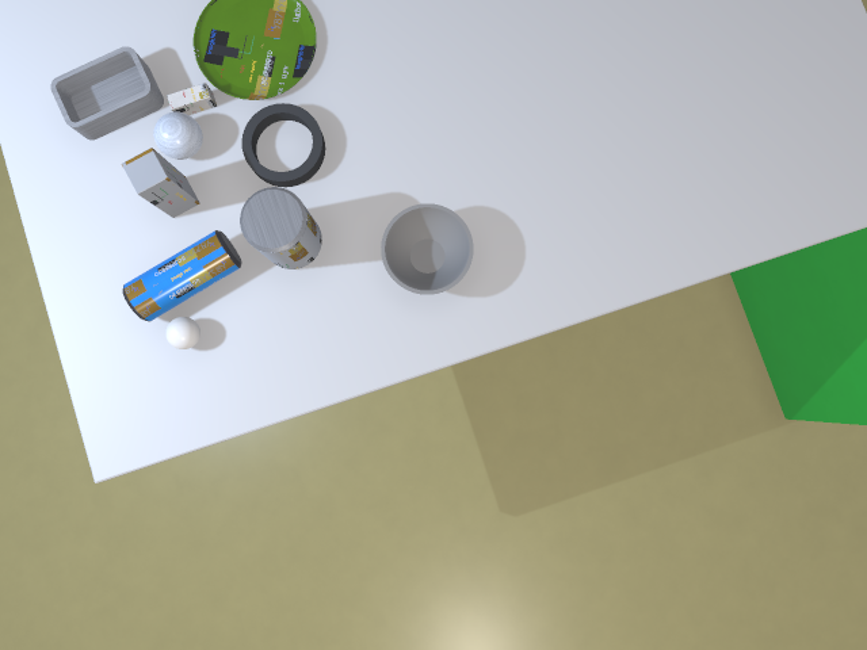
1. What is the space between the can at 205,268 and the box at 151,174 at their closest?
About 5 cm
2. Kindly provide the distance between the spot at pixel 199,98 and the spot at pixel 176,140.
About 7 cm
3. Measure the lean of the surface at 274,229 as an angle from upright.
About 90°
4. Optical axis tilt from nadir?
About 6°
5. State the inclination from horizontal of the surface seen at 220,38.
About 0°
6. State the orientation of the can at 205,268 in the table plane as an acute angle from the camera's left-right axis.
About 32°
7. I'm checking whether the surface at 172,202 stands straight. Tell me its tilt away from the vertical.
About 0°
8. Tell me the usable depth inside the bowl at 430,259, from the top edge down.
About 4 cm
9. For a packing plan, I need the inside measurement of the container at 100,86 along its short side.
About 6 cm
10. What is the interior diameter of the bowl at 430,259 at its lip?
About 10 cm
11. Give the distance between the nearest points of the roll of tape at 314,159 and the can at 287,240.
About 3 cm
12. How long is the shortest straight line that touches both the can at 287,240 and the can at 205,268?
About 3 cm
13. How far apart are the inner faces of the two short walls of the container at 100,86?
About 10 cm
